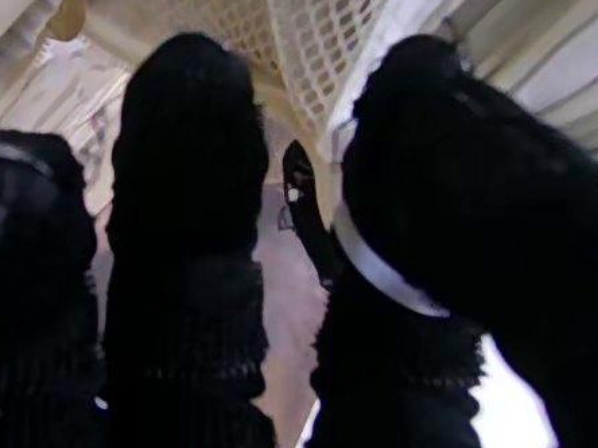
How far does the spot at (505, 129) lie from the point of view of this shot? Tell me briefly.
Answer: The camera is 8.4 centimetres from the spot at (505, 129).
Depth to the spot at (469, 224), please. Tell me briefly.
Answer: Roughly 8.2 centimetres from the viewpoint.
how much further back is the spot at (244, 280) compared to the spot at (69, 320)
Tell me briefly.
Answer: About 2.6 centimetres.
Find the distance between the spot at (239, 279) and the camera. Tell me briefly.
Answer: It's roughly 10.4 centimetres from the lens.
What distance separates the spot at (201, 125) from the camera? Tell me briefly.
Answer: It's about 9.4 centimetres away.
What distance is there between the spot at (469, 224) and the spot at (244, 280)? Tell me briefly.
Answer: 3.5 centimetres
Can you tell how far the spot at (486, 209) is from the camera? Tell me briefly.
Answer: 8.1 centimetres.
